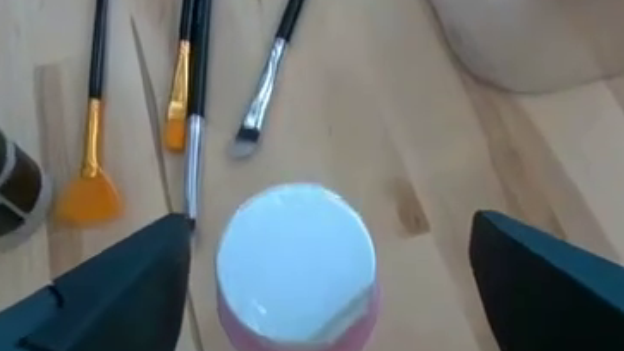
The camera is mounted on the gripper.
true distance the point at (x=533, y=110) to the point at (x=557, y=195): 3.5 cm
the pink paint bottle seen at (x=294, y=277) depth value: 9.0 cm
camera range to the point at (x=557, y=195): 20.3 cm
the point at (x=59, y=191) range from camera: 20.3 cm
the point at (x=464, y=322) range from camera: 18.5 cm
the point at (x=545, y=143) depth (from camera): 21.1 cm
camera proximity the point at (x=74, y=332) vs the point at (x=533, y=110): The point at (x=74, y=332)
